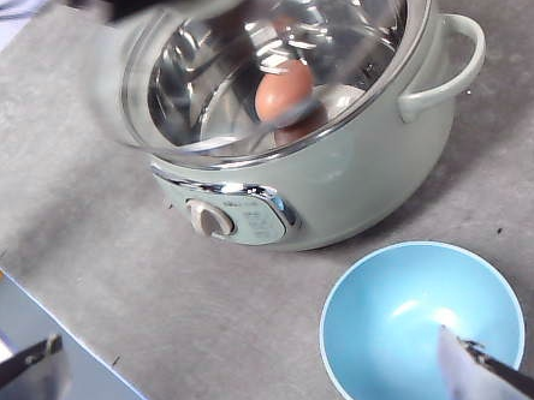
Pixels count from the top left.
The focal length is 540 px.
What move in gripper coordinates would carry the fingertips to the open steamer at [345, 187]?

60 mm right, then 24 mm down, then 240 mm forward

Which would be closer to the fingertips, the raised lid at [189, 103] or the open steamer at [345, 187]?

the open steamer

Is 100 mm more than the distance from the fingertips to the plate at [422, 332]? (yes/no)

no

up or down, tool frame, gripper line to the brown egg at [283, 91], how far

30 mm up

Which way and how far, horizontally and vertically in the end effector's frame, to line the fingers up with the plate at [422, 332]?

114 mm right, then 119 mm down

